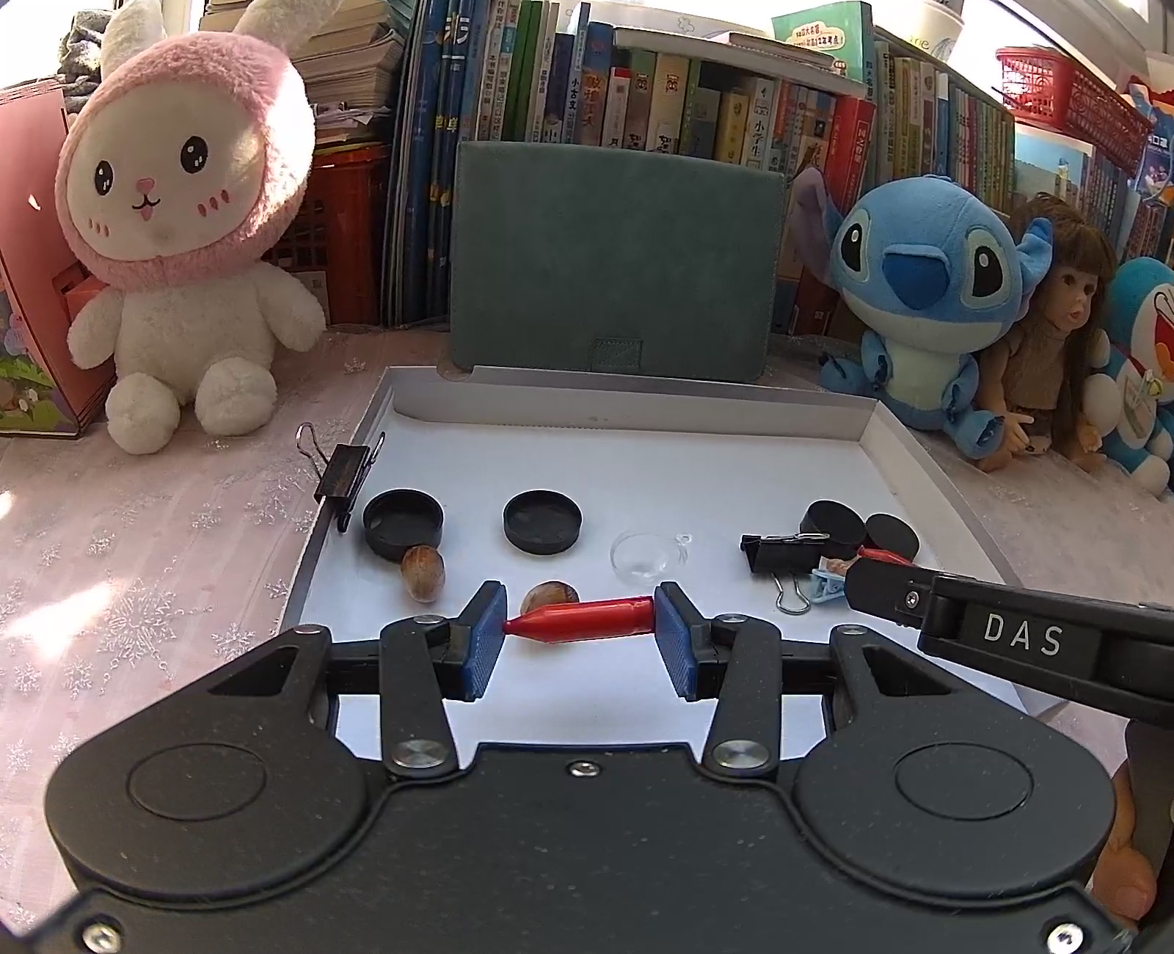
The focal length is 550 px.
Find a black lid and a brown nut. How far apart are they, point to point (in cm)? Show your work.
Black lid: at (544, 521), depth ≈ 23.6 cm
Brown nut: at (422, 568), depth ≈ 19.3 cm
Difference in the image plane ≈ 4.4 cm
Depth difference = 23.6 − 19.3 = 4.3 cm
Total distance = √(difference in the image plane² + depth difference²) = √(4.4² + 4.3²) = 6.2 cm
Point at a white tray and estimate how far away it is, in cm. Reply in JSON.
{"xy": [715, 465], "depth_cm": 29.0}
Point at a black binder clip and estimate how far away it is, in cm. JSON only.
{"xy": [340, 472], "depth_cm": 20.3}
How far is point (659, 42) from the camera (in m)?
0.306
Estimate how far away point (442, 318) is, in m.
0.393
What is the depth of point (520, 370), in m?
0.287
